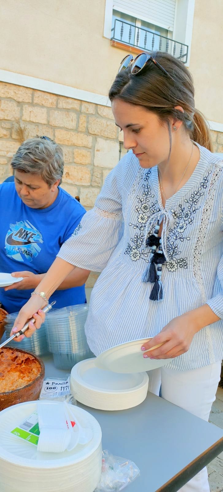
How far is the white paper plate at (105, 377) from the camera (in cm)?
107.6
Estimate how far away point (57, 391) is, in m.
1.034
